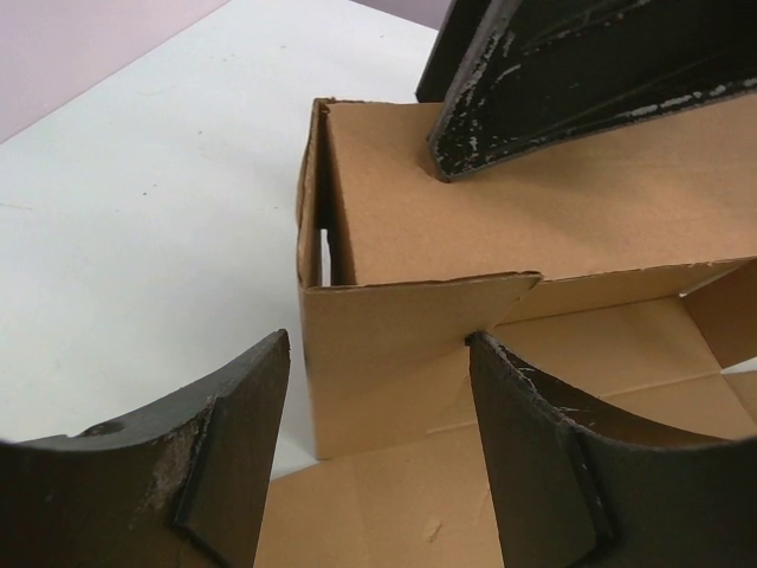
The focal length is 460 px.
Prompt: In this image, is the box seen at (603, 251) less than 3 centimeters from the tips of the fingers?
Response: no

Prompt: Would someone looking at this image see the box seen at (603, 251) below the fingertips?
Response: no

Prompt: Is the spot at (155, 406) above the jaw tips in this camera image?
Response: no

